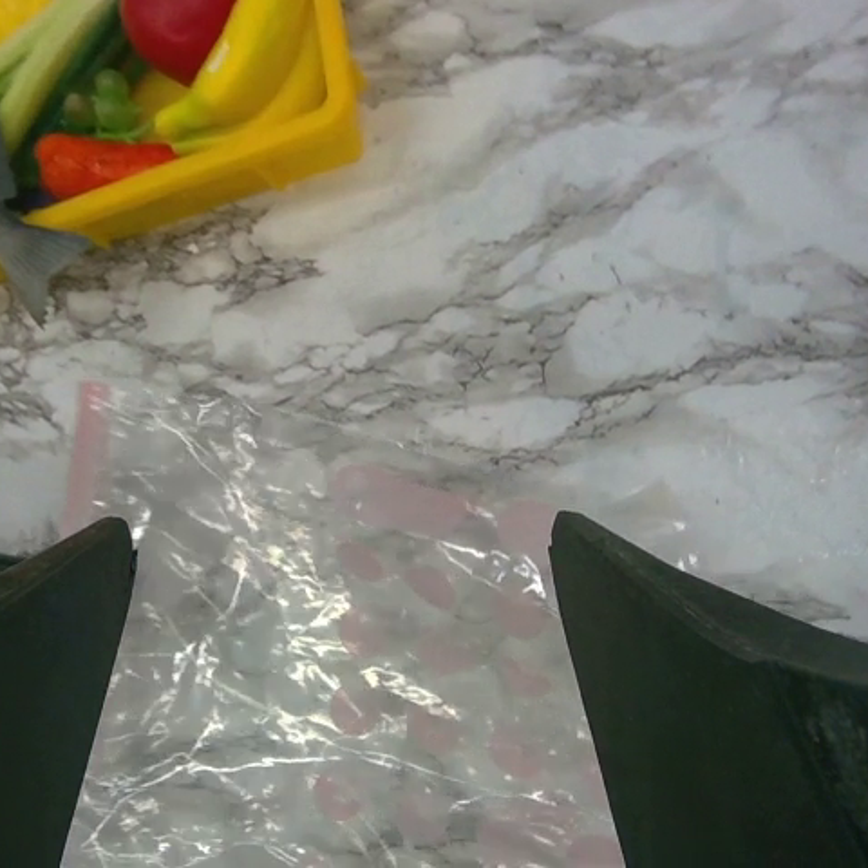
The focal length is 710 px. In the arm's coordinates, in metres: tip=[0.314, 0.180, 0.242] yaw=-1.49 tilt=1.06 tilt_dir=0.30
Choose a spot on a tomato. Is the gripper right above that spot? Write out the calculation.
Tomato: pixel (172, 35)
Where the gripper would land: (516, 538)
Offset right in the image: about -0.156 m
Offset up in the image: about 0.265 m
Image right, in the arm's axes = (cos(yaw), sin(yaw)) = (cos(-1.49), sin(-1.49)) = (0.081, -0.997)
Image up, in the arm's axes = (-sin(yaw), cos(yaw)) = (0.997, 0.081)
Move = offset right * image right + offset up * image up = -0.156 * (0.081, -0.997) + 0.265 * (0.997, 0.081) = (0.252, 0.177) m
Target = tip + move = (0.314, 0.180) + (0.252, 0.177) = (0.566, 0.357) m
Length of the move = sqrt(0.252^2 + 0.177^2) = 0.308 m
Lined up (within 0.02 m)? 0.308 >= 0.02, so no
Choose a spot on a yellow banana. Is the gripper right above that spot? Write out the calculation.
Yellow banana: pixel (241, 76)
Where the gripper would land: (516, 538)
Offset right in the image: about -0.113 m
Offset up in the image: about 0.230 m
Image right, in the arm's axes = (cos(yaw), sin(yaw)) = (cos(-1.49), sin(-1.49)) = (0.081, -0.997)
Image up, in the arm's axes = (-sin(yaw), cos(yaw)) = (0.997, 0.081)
Move = offset right * image right + offset up * image up = -0.113 * (0.081, -0.997) + 0.230 * (0.997, 0.081) = (0.220, 0.131) m
Target = tip + move = (0.314, 0.180) + (0.220, 0.131) = (0.534, 0.311) m
Length of the move = sqrt(0.220^2 + 0.131^2) = 0.256 m
Lined up (within 0.02 m)? 0.256 >= 0.02, so no
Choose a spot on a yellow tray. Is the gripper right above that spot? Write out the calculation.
Yellow tray: pixel (317, 143)
Where the gripper would land: (516, 538)
Offset right in the image: about -0.089 m
Offset up in the image: about 0.209 m
Image right, in the arm's axes = (cos(yaw), sin(yaw)) = (cos(-1.49), sin(-1.49)) = (0.081, -0.997)
Image up, in the arm's axes = (-sin(yaw), cos(yaw)) = (0.997, 0.081)
Move = offset right * image right + offset up * image up = -0.089 * (0.081, -0.997) + 0.209 * (0.997, 0.081) = (0.201, 0.106) m
Target = tip + move = (0.314, 0.180) + (0.201, 0.106) = (0.515, 0.286) m
Length of the move = sqrt(0.201^2 + 0.106^2) = 0.227 m
Lined up (within 0.02 m)? 0.227 >= 0.02, so no
